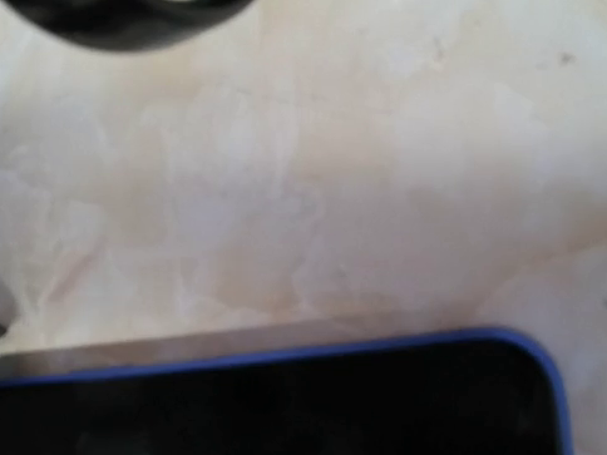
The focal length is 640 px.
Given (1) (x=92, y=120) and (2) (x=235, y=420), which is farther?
(1) (x=92, y=120)

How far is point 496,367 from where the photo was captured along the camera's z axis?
9.7 cm

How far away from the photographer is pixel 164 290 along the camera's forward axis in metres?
0.134

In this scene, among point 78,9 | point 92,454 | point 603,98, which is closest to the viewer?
point 78,9

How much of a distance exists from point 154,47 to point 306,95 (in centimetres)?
4.3

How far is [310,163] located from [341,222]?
0.013 metres

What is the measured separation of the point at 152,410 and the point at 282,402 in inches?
1.17

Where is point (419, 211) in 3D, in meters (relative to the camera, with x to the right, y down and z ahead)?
(0.020, -0.003, 0.111)

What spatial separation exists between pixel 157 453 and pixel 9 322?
0.200ft

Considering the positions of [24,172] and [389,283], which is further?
[24,172]

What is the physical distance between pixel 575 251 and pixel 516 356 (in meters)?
0.020

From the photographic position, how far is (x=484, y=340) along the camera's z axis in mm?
98

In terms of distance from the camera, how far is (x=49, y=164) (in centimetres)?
15.2

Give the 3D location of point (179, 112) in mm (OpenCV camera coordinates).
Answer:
(-26, -25, 135)

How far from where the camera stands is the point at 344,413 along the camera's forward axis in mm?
107

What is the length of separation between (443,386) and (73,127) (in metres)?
0.105

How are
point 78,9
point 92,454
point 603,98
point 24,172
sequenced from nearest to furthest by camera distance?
point 78,9
point 603,98
point 92,454
point 24,172

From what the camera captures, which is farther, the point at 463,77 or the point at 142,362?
the point at 142,362

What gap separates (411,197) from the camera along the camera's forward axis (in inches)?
4.40

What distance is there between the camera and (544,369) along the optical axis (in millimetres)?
94

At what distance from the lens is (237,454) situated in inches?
4.56

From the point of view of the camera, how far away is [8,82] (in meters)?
0.162

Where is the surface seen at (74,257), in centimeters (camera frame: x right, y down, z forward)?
(-5.4, 0.7, 14.6)
